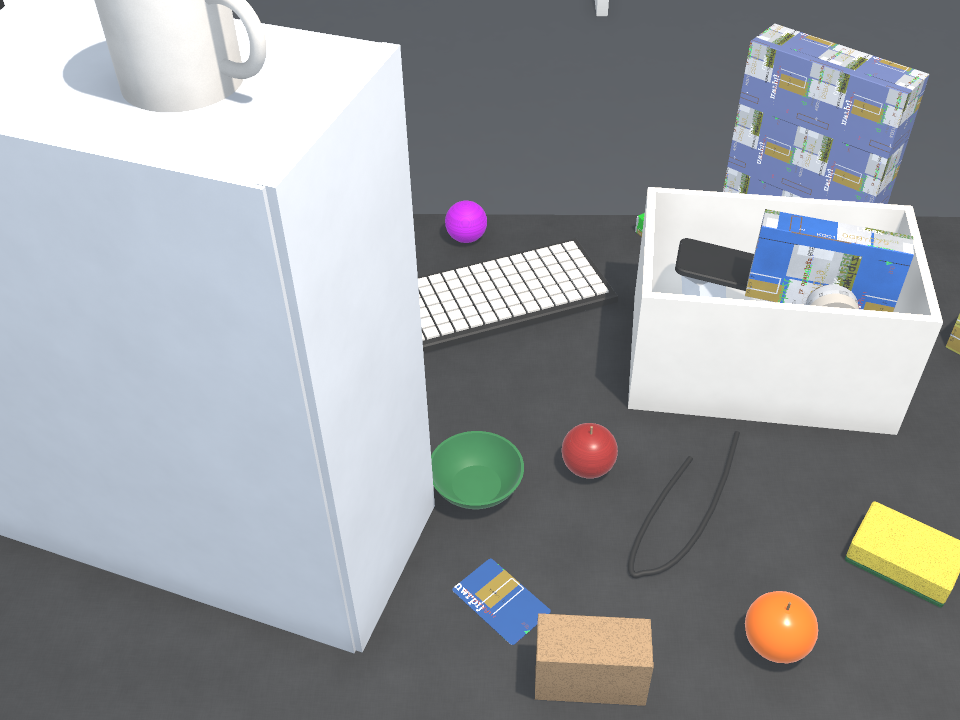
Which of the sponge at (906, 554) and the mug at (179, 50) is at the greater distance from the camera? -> It's the sponge.
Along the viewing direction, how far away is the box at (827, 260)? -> I'd say 106.3 cm.
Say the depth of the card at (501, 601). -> That's 99.0 cm.
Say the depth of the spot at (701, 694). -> The spot at (701, 694) sits about 91.9 cm away.
